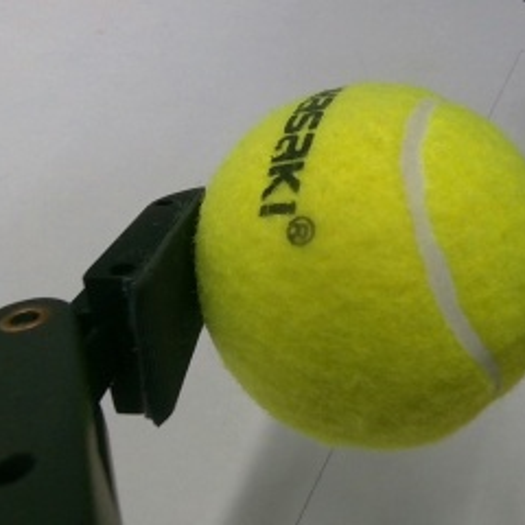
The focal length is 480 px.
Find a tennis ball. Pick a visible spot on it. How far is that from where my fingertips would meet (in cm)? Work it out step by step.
Where the fingertips would meet: pixel (379, 289), depth: about 11.2 cm
Tennis ball: pixel (379, 261), depth: about 7.1 cm
Ahead = object depth - fingertip depth = 7.1 - 11.2 = -4.1 cm
Right of the fingertips: about -0.4 cm
Down from the fingertips: about -0.7 cm
Total distance = sqrt(ahead^2 + right^2 + down^2) = sqrt((-4.1)^2 + (-0.4)^2 + (-0.7)^2) = 4.2 cm
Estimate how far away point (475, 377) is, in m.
0.077
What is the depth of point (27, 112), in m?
0.223
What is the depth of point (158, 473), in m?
0.149
